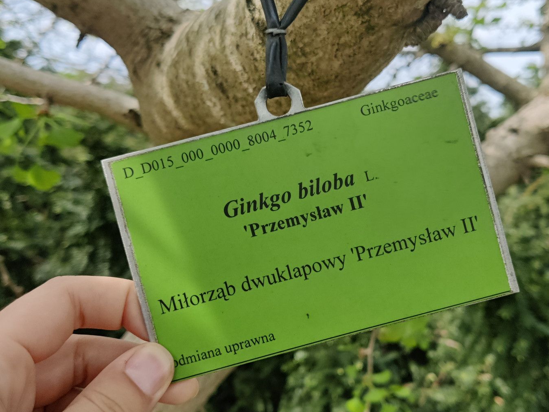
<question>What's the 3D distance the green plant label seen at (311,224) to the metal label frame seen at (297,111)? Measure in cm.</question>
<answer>3.2 cm.</answer>
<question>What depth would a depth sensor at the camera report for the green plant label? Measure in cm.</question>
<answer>16.5 cm.</answer>
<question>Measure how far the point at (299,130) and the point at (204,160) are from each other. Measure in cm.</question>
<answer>2.8 cm.</answer>
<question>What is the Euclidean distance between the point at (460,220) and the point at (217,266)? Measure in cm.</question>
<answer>7.0 cm.</answer>
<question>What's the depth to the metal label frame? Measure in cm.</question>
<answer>16.3 cm.</answer>
